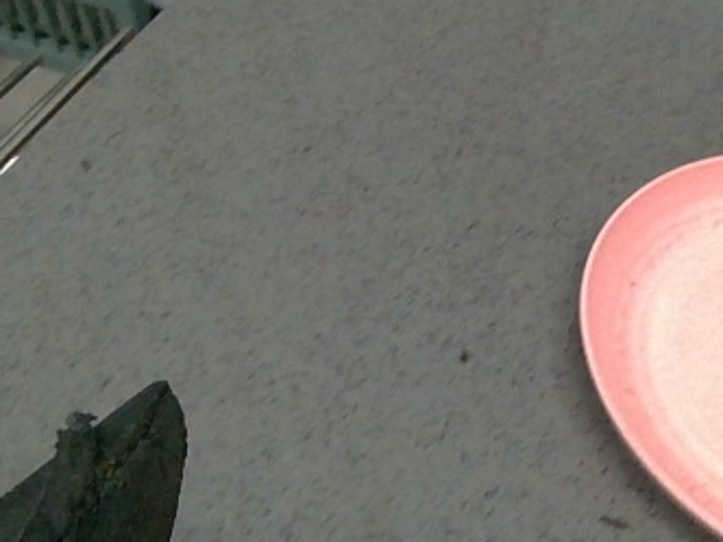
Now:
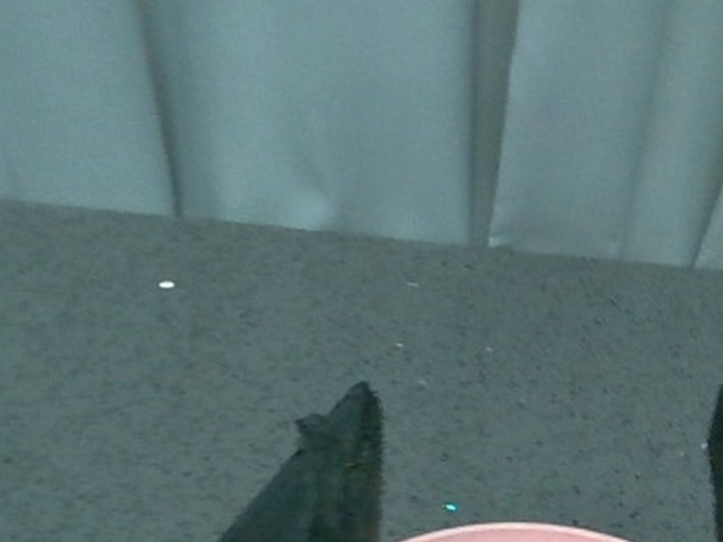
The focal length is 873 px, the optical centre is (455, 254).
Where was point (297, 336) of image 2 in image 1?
[625, 24]
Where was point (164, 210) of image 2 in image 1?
out of view
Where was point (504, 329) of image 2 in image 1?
out of view
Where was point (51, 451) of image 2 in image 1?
[449, 71]
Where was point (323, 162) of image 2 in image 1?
out of view
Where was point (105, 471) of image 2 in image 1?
[492, 90]
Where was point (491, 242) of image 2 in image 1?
out of view
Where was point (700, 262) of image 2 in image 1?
out of view
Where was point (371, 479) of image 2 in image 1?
on the gripper
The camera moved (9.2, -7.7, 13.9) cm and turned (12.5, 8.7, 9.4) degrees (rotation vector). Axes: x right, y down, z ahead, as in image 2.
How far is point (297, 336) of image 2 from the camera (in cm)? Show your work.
In image 1: (625, 24)
Lens distortion: small
With the camera's turn undone = (625, 24) rotated by (-12.5, -8.7, -9.4) degrees = (464, 208)
Disparity in x = 464 - 297 = 167 px
Pixels from centre = 464 - 455 = 9 px
Depth = (focal length * move right - pixels from centre * move ahead) / disparity = (873 * 9.2 - 9 * 13.9) / 167 = (8031.6 - 125.1) / 167 = 7906.5 / 167 = 47.3 cm
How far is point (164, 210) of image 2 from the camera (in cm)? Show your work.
In image 1: out of view, so can't triangulate
Depth ≈ 56.0 cm
